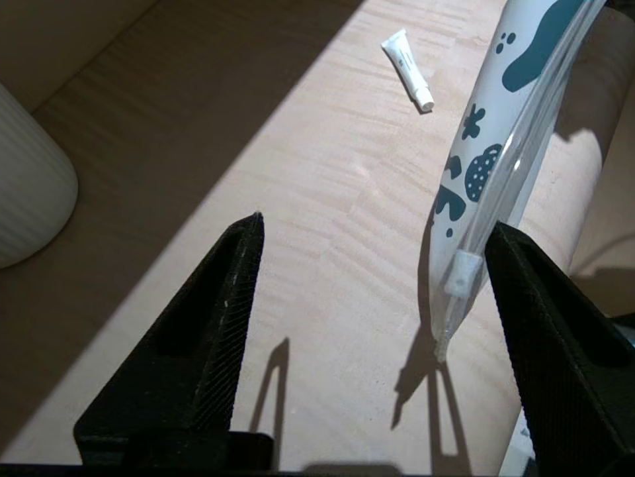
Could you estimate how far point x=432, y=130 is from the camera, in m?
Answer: 0.285 m or so.
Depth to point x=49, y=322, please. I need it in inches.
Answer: Around 9.4 in.
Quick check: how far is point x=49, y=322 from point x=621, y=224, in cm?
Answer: I get 125.4 cm.
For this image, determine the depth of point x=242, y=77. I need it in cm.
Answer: Roughly 31.7 cm from the viewpoint.
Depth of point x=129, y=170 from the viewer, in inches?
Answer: 11.2 in.
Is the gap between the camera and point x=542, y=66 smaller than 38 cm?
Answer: Yes
